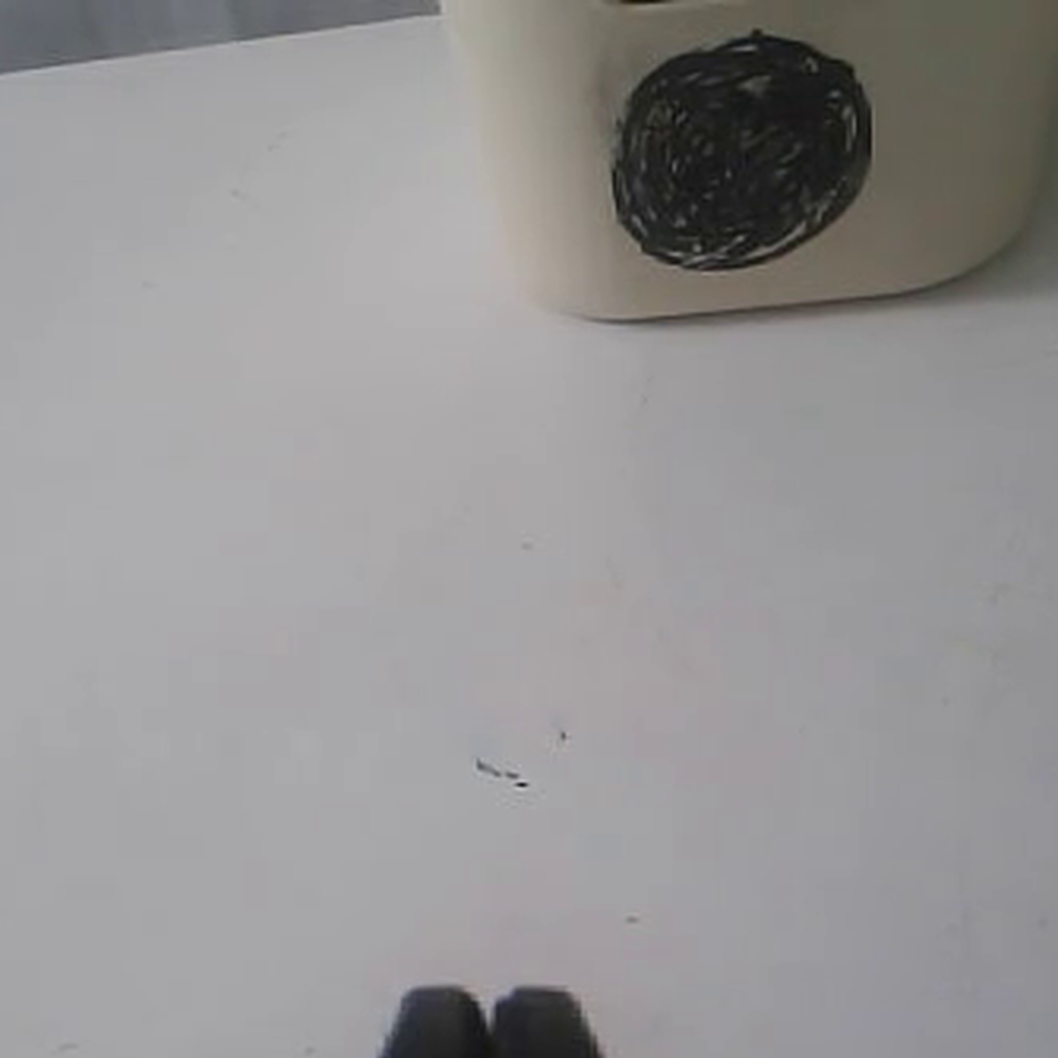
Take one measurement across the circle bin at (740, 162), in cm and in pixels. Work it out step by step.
Actual span ≈ 14.3 cm
Opposite edges: (484, 159), (1040, 159)
Span in the image = 1040 - 484 = 556 px
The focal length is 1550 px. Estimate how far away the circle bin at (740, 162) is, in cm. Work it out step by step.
Distance = focal length * actual span / span in the image = 1550 * 14.3 / 556 = 39.9 cm
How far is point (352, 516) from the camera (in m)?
0.400
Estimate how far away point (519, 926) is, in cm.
29.1
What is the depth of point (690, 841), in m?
0.300
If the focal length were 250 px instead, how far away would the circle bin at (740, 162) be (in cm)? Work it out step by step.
Distance = focal length * actual span / span in the image = 250 * 14.3 / 556 = 6.4 cm
